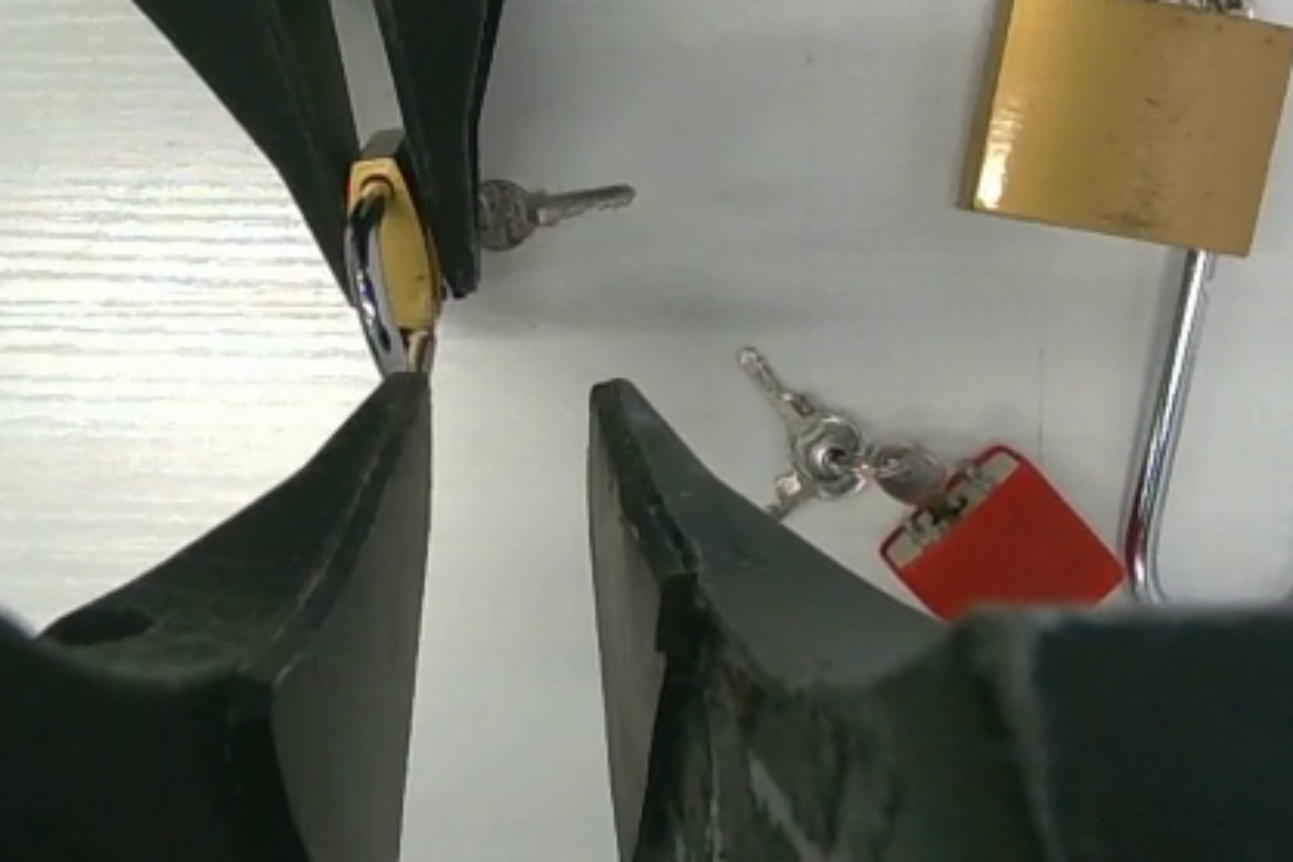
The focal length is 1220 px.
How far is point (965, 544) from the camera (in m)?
0.23
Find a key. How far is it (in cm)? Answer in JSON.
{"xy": [513, 212], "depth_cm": 24.3}
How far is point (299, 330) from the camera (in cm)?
24.6
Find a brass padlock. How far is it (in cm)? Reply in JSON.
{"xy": [1127, 119], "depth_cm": 22.7}
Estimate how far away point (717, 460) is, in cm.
24.6
